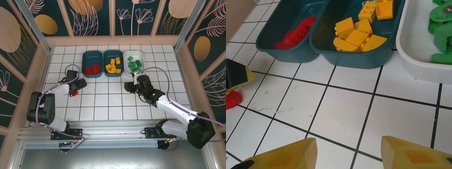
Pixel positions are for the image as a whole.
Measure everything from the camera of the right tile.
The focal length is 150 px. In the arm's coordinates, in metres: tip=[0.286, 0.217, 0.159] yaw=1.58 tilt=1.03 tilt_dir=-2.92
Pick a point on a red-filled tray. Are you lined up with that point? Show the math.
Red-filled tray: at (287, 15)
Where the gripper would land, going straight down: (381, 161)
Offset right in the picture ≈ -0.207 m
Offset up in the picture ≈ 0.387 m
Picture right, in the arm's axes = (cos(yaw), sin(yaw)) = (cos(1.58), sin(1.58)) = (-0.009, 1.000)
Picture up, in the arm's axes = (-sin(yaw), cos(yaw)) = (-1.000, -0.009)
Move = offset right × picture right + offset up × picture up = -0.207 × (-0.009, 1.000) + 0.387 × (-1.000, -0.009) = (-0.385, -0.210) m
New position = tip + move = (0.286, 0.217) + (-0.385, -0.210) = (-0.099, 0.007) m
Length of the move = √((-0.385)² + (-0.210)²) = 0.439 m
Lined up (within 0.02 m)? 0.439 ≥ 0.02, so no
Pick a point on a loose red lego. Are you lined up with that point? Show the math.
Loose red lego: at (232, 99)
Where the gripper would land, going straight down: (381, 161)
Offset right in the picture ≈ -0.346 m
Offset up in the picture ≈ 0.152 m
Picture right, in the arm's axes = (cos(yaw), sin(yaw)) = (cos(1.58), sin(1.58)) = (-0.009, 1.000)
Picture up, in the arm's axes = (-sin(yaw), cos(yaw)) = (-1.000, -0.009)
Move = offset right × picture right + offset up × picture up = -0.346 × (-0.009, 1.000) + 0.152 × (-1.000, -0.009) = (-0.149, -0.347) m
New position = tip + move = (0.286, 0.217) + (-0.149, -0.347) = (0.137, -0.130) m
Length of the move = √((-0.149)² + (-0.347)²) = 0.378 m
Lined up (within 0.02 m)? 0.378 ≥ 0.02, so no
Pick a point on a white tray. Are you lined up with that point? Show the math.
White tray: at (412, 61)
Where the gripper would land, going straight down: (381, 161)
Offset right in the picture ≈ 0.065 m
Offset up in the picture ≈ 0.112 m
Picture right, in the arm's axes = (cos(yaw), sin(yaw)) = (cos(1.58), sin(1.58)) = (-0.009, 1.000)
Picture up, in the arm's axes = (-sin(yaw), cos(yaw)) = (-1.000, -0.009)
Move = offset right × picture right + offset up × picture up = 0.065 × (-0.009, 1.000) + 0.112 × (-1.000, -0.009) = (-0.113, 0.064) m
New position = tip + move = (0.286, 0.217) + (-0.113, 0.064) = (0.173, 0.281) m
Length of the move = √((-0.113)² + 0.064²) = 0.130 m
Lined up (within 0.02 m)? 0.130 ≥ 0.02, so no
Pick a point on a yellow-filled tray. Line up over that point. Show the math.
Yellow-filled tray: at (352, 59)
Where the gripper would land, going straight down: (381, 161)
Offset right in the picture ≈ -0.020 m
Offset up in the picture ≈ 0.154 m
Picture right, in the arm's axes = (cos(yaw), sin(yaw)) = (cos(1.58), sin(1.58)) = (-0.009, 1.000)
Picture up, in the arm's axes = (-sin(yaw), cos(yaw)) = (-1.000, -0.009)
Move = offset right × picture right + offset up × picture up = -0.020 × (-0.009, 1.000) + 0.154 × (-1.000, -0.009) = (-0.154, -0.021) m
New position = tip + move = (0.286, 0.217) + (-0.154, -0.021) = (0.132, 0.196) m
Length of the move = √((-0.154)² + (-0.021)²) = 0.155 m
Already lined up (within 0.02 m)? 0.155 ≥ 0.02, so no
